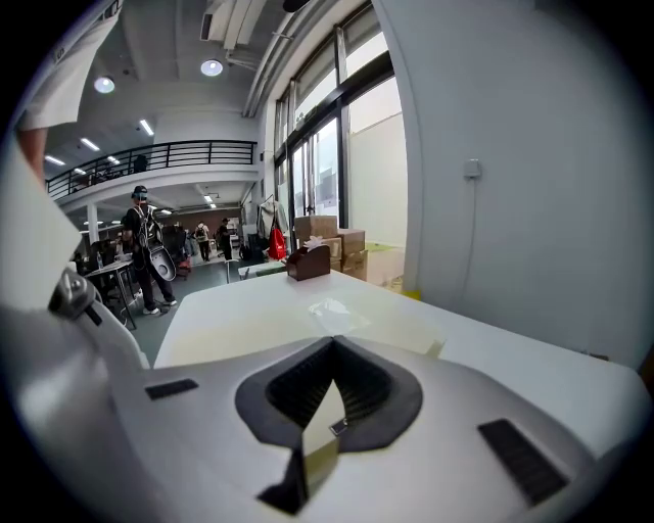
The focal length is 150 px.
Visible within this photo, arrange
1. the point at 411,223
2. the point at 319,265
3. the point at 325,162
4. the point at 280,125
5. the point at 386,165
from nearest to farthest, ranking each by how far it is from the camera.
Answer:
the point at 319,265 < the point at 411,223 < the point at 386,165 < the point at 325,162 < the point at 280,125

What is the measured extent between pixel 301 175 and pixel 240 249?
3171 millimetres

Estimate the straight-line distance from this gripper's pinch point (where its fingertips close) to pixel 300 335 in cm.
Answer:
20.2

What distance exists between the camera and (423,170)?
74.3 cm

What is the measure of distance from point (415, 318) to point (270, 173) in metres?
4.47

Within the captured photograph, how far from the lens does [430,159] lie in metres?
0.69

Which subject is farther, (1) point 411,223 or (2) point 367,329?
(1) point 411,223

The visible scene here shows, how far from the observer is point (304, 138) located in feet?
7.37

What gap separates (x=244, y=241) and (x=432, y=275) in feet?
16.26

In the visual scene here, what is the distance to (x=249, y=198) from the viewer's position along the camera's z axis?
4808mm

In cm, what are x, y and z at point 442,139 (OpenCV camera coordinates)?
(60.6, -65.6, 60.3)

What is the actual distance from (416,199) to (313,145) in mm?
2149

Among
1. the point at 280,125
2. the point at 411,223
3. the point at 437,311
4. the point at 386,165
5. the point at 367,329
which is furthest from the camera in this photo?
the point at 280,125

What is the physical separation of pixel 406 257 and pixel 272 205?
277.0 cm

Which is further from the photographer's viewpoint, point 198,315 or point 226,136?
point 226,136

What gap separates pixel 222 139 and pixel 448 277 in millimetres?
6215

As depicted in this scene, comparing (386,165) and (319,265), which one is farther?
(386,165)

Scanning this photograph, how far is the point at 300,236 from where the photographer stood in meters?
1.15

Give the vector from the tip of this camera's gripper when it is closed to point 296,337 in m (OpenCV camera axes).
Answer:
(-0.059, 0.096, 0.164)

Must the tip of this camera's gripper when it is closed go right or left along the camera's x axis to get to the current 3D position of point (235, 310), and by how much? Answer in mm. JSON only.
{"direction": "left", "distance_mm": 252}

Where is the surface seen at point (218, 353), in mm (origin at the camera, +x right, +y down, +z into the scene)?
(-203, 170, 213)

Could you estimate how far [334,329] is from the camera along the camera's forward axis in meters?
0.30

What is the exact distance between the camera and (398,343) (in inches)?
9.83

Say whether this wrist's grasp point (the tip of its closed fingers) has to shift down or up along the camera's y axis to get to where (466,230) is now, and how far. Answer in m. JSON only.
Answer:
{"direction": "up", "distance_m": 0.200}

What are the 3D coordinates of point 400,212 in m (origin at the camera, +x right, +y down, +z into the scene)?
(0.602, -0.410, 1.267)

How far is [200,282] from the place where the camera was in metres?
2.57

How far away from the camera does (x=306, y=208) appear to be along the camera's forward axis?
8.096 ft
